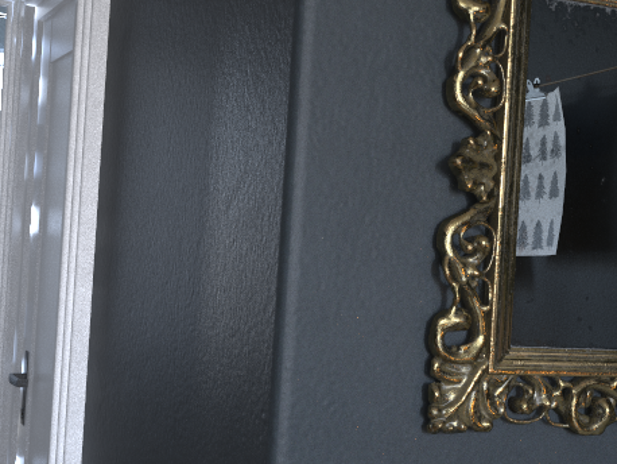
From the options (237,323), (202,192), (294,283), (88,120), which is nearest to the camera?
(294,283)

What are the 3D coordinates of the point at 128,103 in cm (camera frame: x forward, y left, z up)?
(245, 37, 26)

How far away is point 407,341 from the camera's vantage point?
1711mm

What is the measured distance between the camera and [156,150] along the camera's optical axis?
224 centimetres

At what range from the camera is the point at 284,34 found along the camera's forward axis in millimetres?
1686

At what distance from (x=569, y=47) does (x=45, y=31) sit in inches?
80.0

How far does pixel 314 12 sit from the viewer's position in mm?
1648

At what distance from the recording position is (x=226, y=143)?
188 centimetres

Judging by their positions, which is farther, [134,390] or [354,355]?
[134,390]

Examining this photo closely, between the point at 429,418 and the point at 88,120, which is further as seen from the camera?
the point at 88,120

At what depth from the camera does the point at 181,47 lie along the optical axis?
214 centimetres

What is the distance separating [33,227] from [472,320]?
1994 mm

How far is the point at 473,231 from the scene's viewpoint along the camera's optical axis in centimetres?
175

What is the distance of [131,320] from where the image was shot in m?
2.33

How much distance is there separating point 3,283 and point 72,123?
1.00 meters

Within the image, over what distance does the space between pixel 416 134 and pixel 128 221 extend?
0.86 meters

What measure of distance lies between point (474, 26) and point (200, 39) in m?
0.54

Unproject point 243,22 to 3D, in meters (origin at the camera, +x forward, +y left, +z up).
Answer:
(1.85, 0.10, 0.32)

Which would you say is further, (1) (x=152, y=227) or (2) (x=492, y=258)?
(1) (x=152, y=227)

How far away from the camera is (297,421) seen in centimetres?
164

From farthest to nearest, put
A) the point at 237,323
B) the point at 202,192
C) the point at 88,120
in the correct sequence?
the point at 88,120 > the point at 202,192 > the point at 237,323

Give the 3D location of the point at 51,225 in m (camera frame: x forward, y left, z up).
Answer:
(3.23, 0.69, 0.02)

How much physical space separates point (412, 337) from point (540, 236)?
250 mm
